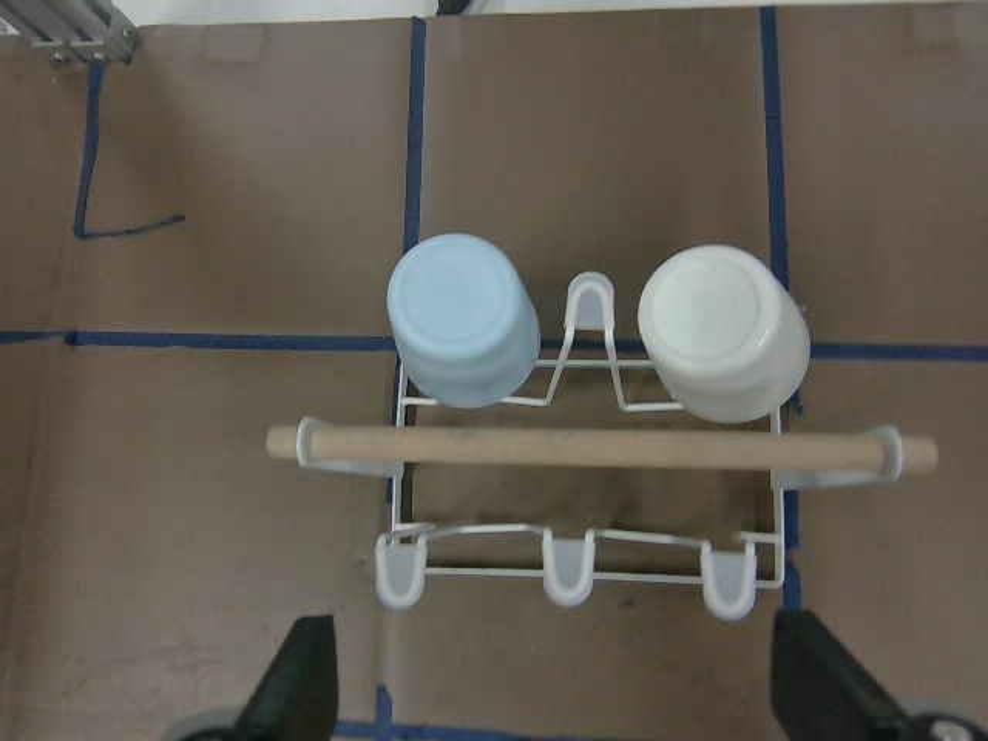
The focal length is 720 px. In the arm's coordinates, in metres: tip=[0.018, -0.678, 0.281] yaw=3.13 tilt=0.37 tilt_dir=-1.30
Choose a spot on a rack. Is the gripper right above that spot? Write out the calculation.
Rack: at (587, 575)
Where the gripper would land: (565, 596)
Gap right in the picture ≈ 0.008 m
Gap up in the picture ≈ 0.008 m
Picture right, in the arm's axes = (cos(yaw), sin(yaw)) = (cos(3.13), sin(3.13)) = (-1.000, 0.012)
Picture up, in the arm's axes = (-sin(yaw), cos(yaw)) = (-0.012, -1.000)
Move = gap right × picture right + gap up × picture up = 0.008 × (-1.000, 0.012) + 0.008 × (-0.012, -1.000) = (-0.008, -0.008) m
New position = tip + move = (0.018, -0.678) + (-0.008, -0.008) = (0.010, -0.686) m
Distance to move = √((-0.008)² + (-0.008)²) = 0.011 m
Lined up (within 0.02 m)? 0.011 < 0.02, so yes
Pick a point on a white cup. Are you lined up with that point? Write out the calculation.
White cup: at (723, 334)
Where the gripper would land: (565, 596)
Gap right in the picture ≈ 0.069 m
Gap up in the picture ≈ 0.102 m
Picture right, in the arm's axes = (cos(yaw), sin(yaw)) = (cos(3.13), sin(3.13)) = (-1.000, 0.012)
Picture up, in the arm's axes = (-sin(yaw), cos(yaw)) = (-0.012, -1.000)
Move = gap right × picture right + gap up × picture up = 0.069 × (-1.000, 0.012) + 0.102 × (-0.012, -1.000) = (-0.070, -0.101) m
New position = tip + move = (0.018, -0.678) + (-0.070, -0.101) = (-0.052, -0.779) m
Distance to move = √((-0.070)² + (-0.101)²) = 0.123 m
Lined up (within 0.02 m)? 0.123 ≥ 0.02, so no
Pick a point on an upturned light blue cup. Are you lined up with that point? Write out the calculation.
Upturned light blue cup: at (459, 317)
Where the gripper would land: (565, 596)
Gap right in the picture ≈ -0.040 m
Gap up in the picture ≈ 0.114 m
Picture right, in the arm's axes = (cos(yaw), sin(yaw)) = (cos(3.13), sin(3.13)) = (-1.000, 0.012)
Picture up, in the arm's axes = (-sin(yaw), cos(yaw)) = (-0.012, -1.000)
Move = gap right × picture right + gap up × picture up = -0.040 × (-1.000, 0.012) + 0.114 × (-0.012, -1.000) = (0.039, -0.114) m
New position = tip + move = (0.018, -0.678) + (0.039, -0.114) = (0.057, -0.792) m
Distance to move = √(0.039² + (-0.114)²) = 0.120 m
Lined up (within 0.02 m)? 0.120 ≥ 0.02, so no
